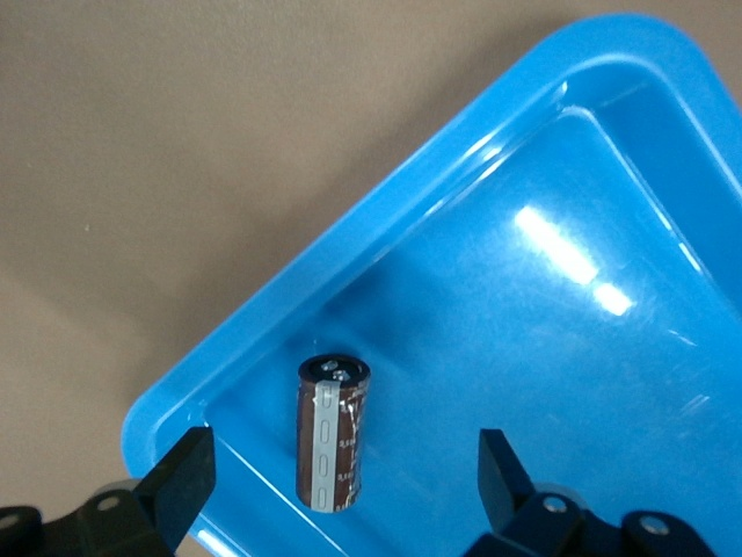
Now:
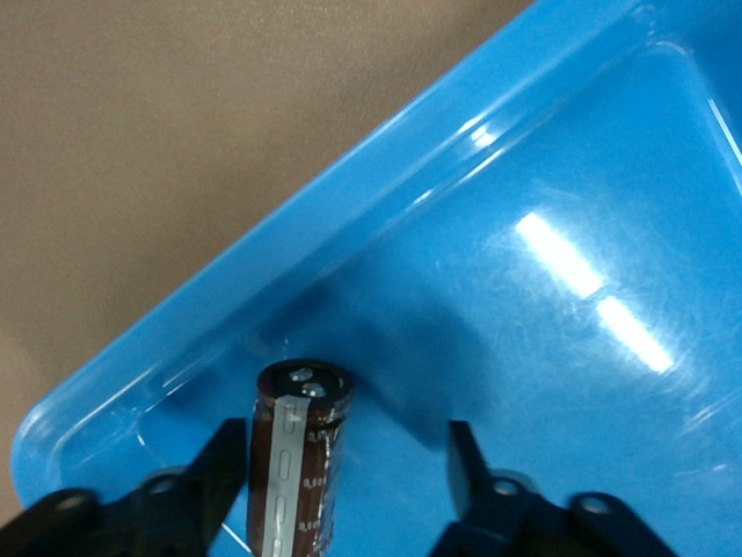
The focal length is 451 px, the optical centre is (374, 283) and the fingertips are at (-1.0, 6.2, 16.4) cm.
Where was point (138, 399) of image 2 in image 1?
[205, 394]
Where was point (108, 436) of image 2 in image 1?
[183, 423]
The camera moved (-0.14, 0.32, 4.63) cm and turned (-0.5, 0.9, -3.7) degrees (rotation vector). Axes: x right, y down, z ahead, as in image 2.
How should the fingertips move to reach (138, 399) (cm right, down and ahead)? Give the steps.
Same point in image 1: (205, 394)
Lens distortion: small
Without the rotation = (205, 394) rotated by (0.5, -0.9, 3.7) degrees = (190, 379)
Shift in x = 190 − 138 = 52 px
Pixels from centre = 190 − 374 = -184 px
Depth = (focal length × move right − pixels from centre × move ahead) ÷ shift = (451 × (-0.14) − (-184) × 4.63) ÷ 52 = (-63.14 − (-851.92)) ÷ 52 = 788.78 ÷ 52 = 15.2 cm
Right of the camera = (x − centre x) × depth ÷ focal length = (138 − 374) × 15.2 ÷ 451 = -8.0 cm
Down from the camera = (y − centre y) × depth ÷ focal length = (399 − 283) × 15.2 ÷ 451 = 3.9 cm
Offset = (right, down, depth) − fingertips = (-8.0, 3.9, 15.2) − (-1.0, 6.2, 16.4) = (-7.0, -2.3, -1.2) cm
Is that point where the fingertips would close? no
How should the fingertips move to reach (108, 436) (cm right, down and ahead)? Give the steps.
Same point in image 1: (183, 423)
Lens distortion: small
Without the rotation = (183, 423) rotated by (0.5, -0.9, 3.7) degrees = (167, 407)
Shift in x = 167 − 108 = 59 px
Pixels from centre = 167 − 374 = -207 px
Depth = (focal length × move right − pixels from centre × move ahead) ÷ shift = (451 × (-0.14) − (-207) × 4.63) ÷ 59 = (-63.14 − (-958.41)) ÷ 59 = 895.27 ÷ 59 = 15.2 cm
Right of the camera = (x − centre x) × depth ÷ focal length = (108 − 374) × 15.2 ÷ 451 = -9.0 cm
Down from the camera = (y − centre y) × depth ÷ focal length = (436 − 283) × 15.2 ÷ 451 = 5.2 cm
Offset = (right, down, depth) − fingertips = (-9.0, 5.2, 15.2) − (-1.0, 6.2, 16.4) = (-8.0, -1.0, -1.2) cm
Is that point where the fingertips would close? no
